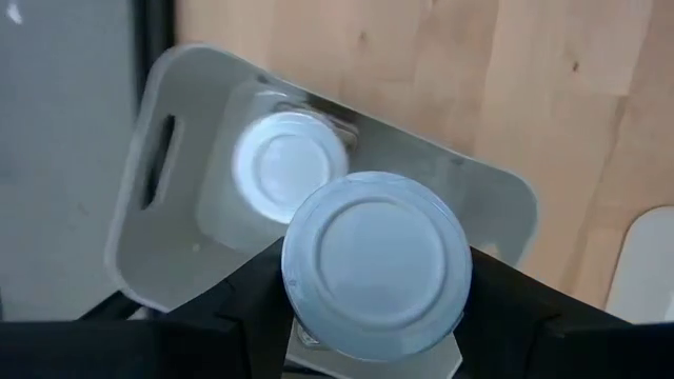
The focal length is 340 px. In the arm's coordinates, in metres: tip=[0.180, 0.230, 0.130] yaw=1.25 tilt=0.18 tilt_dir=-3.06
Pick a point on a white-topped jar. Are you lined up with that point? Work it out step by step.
White-topped jar: at (375, 262)
Going straight down, the gripper lands at: (371, 252)
Gap right in the image: about 0.000 m
Gap up in the image: about 0.009 m, after correcting for the viewing angle (in raw pixels, the point is below the landing spot)
Image right, in the arm's axes = (cos(yaw), sin(yaw)) = (cos(1.25), sin(1.25)) = (0.315, 0.949)
Image up, in the arm's axes = (-sin(yaw), cos(yaw)) = (-0.949, 0.315)
Move = gap right * image right + gap up * image up = 0.000 * (0.315, 0.949) + 0.009 * (-0.949, 0.315) = (-0.009, 0.003) m
New position = tip + move = (0.180, 0.230) + (-0.009, 0.003) = (0.171, 0.233) m
Distance to move = sqrt((-0.009)^2 + 0.003^2) = 0.009 m
Lined up (within 0.02 m)? 0.009 < 0.02, so yes
